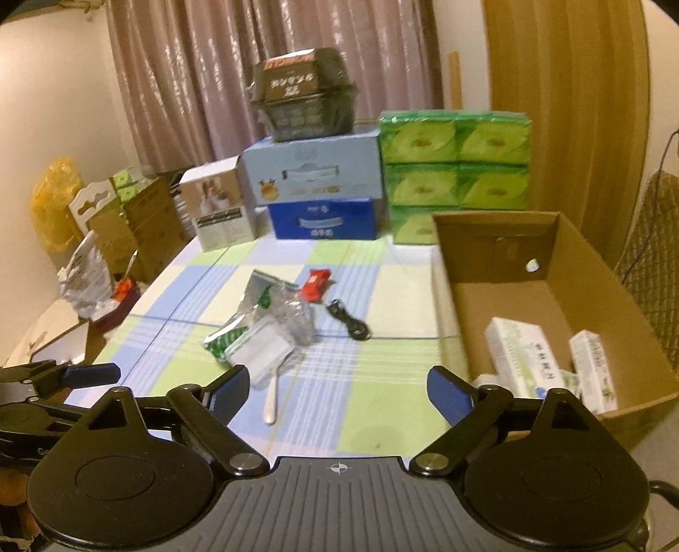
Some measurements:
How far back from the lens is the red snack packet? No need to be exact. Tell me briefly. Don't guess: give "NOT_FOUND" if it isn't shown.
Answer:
0.52 metres.
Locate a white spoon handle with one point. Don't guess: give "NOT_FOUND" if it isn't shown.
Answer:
270,404
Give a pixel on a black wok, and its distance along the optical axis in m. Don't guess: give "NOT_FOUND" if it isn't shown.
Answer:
NOT_FOUND
